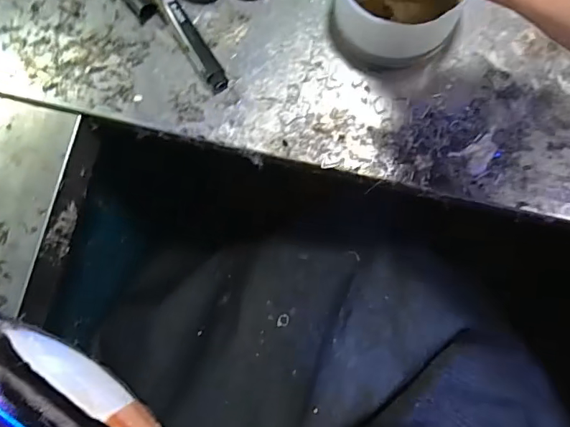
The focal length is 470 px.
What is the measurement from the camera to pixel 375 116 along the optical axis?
0.360 meters

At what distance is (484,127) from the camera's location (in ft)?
1.154

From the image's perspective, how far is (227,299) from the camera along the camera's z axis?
53.8 cm

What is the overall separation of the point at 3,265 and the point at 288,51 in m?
0.281

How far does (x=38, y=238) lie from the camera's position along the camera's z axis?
1.214 feet

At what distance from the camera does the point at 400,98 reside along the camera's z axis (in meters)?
0.361

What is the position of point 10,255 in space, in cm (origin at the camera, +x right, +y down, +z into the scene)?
(-21.7, 3.3, 36.9)

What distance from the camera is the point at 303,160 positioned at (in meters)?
0.358

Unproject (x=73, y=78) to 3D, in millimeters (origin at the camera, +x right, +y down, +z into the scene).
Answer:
(-172, -110, 383)

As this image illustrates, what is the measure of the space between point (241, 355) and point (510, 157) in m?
0.323

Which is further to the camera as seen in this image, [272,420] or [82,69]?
[272,420]

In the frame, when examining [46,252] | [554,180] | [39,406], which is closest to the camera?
[39,406]

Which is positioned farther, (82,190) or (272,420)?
(272,420)

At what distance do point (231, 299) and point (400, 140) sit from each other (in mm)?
279

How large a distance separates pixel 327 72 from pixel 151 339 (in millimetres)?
375

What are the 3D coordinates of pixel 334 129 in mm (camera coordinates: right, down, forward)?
(37, -64, 362)

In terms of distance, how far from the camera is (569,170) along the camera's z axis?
1.126 feet

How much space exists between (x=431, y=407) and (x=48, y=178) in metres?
0.390

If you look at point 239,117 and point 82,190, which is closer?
point 239,117

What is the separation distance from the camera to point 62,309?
538 mm

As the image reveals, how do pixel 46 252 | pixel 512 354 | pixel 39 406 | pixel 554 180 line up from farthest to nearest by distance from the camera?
pixel 512 354 > pixel 46 252 > pixel 554 180 > pixel 39 406

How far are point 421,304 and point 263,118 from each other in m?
0.231

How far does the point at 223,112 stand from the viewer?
1.212 feet
